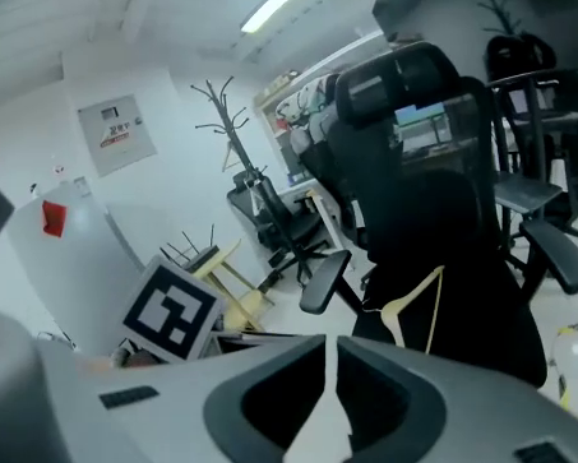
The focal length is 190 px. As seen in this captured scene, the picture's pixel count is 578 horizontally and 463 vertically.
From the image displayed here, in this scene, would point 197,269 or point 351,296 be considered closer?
point 351,296

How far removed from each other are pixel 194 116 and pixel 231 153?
22.32 inches

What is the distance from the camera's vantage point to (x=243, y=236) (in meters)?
1.91

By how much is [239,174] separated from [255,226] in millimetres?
534

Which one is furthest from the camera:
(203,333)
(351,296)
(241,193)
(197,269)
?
(241,193)

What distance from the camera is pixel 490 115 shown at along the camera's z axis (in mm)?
299

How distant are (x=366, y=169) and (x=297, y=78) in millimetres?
2018

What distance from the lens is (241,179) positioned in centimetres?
185.1

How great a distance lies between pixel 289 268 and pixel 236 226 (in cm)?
73.0

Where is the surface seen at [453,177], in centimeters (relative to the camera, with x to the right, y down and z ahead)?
(46.8, -16.3, 42.1)

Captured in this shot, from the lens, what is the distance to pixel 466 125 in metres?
0.35

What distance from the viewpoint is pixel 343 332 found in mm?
1081

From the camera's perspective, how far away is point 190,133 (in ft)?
5.36

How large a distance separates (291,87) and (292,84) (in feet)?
0.16

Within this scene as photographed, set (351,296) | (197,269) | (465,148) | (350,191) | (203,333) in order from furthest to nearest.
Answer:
(197,269) > (350,191) > (351,296) > (465,148) > (203,333)

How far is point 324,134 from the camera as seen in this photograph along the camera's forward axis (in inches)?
26.38

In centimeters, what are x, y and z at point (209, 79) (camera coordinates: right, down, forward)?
(-102.4, -179.1, 197.3)

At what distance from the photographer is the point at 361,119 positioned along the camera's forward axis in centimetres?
50.6

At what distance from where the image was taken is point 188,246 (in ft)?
5.02

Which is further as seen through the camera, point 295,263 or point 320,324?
point 295,263

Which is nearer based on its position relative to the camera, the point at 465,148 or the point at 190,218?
the point at 465,148

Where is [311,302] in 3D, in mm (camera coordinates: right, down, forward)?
(51, 172, 443)

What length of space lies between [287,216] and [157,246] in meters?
1.25
